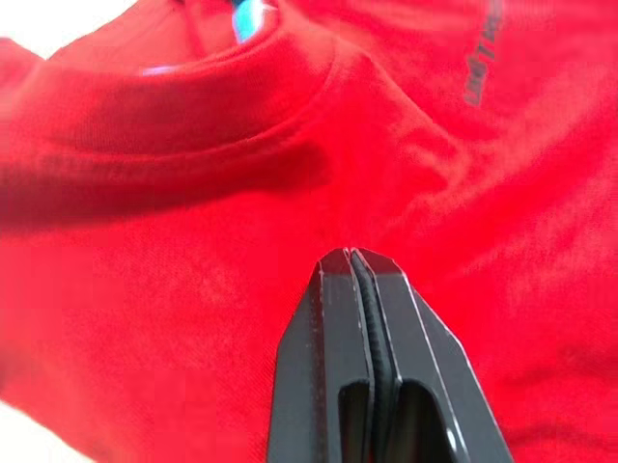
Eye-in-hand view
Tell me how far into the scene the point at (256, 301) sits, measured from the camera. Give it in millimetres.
97
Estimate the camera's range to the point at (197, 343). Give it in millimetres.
93
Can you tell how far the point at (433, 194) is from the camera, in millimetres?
108
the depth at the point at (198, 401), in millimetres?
88
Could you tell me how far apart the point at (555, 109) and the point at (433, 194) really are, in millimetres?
58
